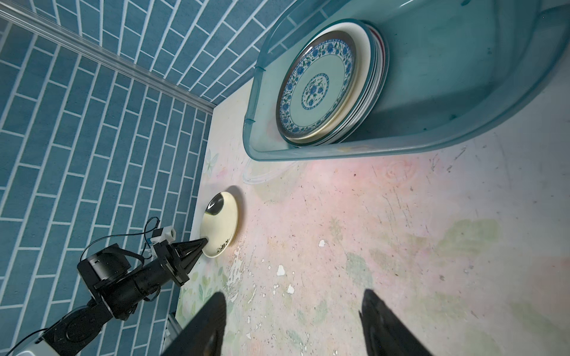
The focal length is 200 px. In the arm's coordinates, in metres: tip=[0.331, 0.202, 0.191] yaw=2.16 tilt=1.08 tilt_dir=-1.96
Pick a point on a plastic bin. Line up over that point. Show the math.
Plastic bin: at (476, 53)
Spot straight below the gripper: (412, 279)
Error right in the picture ≈ 0.102 m
Error up in the picture ≈ 0.208 m
Picture right, in the arm's axes = (cos(yaw), sin(yaw)) = (cos(2.16), sin(2.16)) = (-0.556, 0.831)
Picture up, in the arm's axes = (-sin(yaw), cos(yaw)) = (-0.831, -0.556)
Move = error right × picture right + error up × picture up = 0.102 × (-0.556, 0.831) + 0.208 × (-0.831, -0.556) = (-0.230, -0.031) m
New position = tip + move = (0.331, 0.202) + (-0.230, -0.031) = (0.101, 0.171) m
Length of the move = √((-0.230)² + (-0.031)²) = 0.232 m
Lined up to begin with (within 0.02 m)? 0.232 ≥ 0.02, so no
